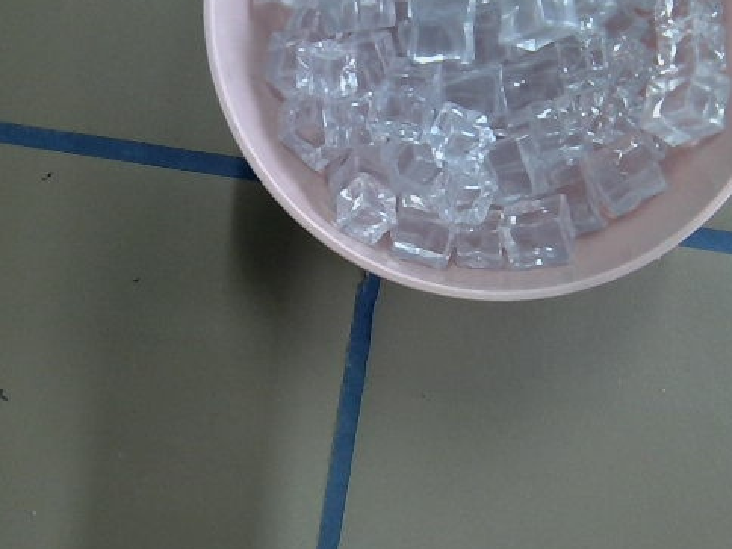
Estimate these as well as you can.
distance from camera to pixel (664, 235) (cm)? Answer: around 25 centimeters
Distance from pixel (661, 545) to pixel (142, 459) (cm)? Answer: around 26 centimeters
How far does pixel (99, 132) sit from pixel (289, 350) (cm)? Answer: around 14 centimeters
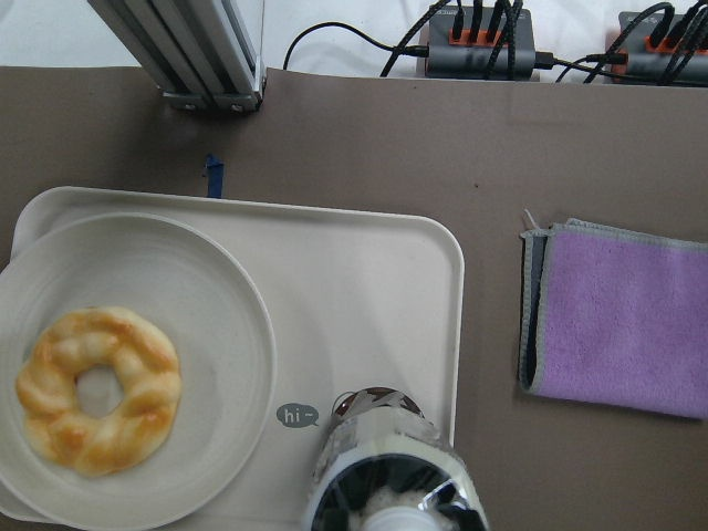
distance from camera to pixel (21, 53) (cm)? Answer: around 49 centimeters
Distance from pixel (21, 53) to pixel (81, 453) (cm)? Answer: around 39 centimeters
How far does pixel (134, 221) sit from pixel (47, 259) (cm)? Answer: around 6 centimeters
